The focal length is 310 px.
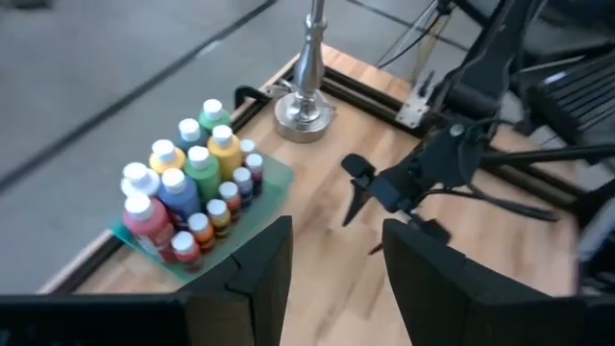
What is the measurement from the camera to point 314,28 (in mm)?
522

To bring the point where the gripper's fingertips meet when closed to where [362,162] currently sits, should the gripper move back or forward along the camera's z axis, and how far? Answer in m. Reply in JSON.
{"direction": "forward", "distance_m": 0.359}

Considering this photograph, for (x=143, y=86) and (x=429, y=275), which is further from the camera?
(x=143, y=86)

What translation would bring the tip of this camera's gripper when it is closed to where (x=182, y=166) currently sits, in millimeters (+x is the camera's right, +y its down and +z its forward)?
(-198, -32, 345)

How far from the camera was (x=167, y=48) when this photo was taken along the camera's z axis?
203.6 centimetres

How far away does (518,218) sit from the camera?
657 millimetres

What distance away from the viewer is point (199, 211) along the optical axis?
47.3 centimetres

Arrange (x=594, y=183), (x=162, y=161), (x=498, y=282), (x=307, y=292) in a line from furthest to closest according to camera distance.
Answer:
(x=594, y=183), (x=307, y=292), (x=162, y=161), (x=498, y=282)

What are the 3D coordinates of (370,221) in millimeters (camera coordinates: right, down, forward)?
(116, 88, 603)

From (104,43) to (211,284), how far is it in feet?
8.093

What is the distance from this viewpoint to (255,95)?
70.9 centimetres

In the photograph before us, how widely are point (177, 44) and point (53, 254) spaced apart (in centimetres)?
146.5

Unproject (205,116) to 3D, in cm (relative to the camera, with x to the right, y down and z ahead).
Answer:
(-16.7, -9.4, 49.5)

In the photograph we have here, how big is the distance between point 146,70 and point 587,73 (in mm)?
2085

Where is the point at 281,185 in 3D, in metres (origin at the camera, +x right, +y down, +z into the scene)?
(-0.058, 0.020, 0.615)

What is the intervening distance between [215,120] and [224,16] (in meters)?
2.199

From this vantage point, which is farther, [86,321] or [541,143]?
[541,143]

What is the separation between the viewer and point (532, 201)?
68.8cm

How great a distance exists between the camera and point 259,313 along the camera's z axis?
0.065 metres

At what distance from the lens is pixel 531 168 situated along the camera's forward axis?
0.720 meters

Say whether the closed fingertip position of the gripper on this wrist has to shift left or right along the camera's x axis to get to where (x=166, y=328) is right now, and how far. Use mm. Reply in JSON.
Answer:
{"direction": "left", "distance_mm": 27}

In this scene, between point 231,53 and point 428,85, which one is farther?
point 231,53

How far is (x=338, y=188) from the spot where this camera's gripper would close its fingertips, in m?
0.528

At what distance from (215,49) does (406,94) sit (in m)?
1.688

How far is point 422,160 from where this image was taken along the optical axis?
358mm

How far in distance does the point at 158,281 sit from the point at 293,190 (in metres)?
0.280

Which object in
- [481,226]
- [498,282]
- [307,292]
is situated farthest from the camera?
[481,226]
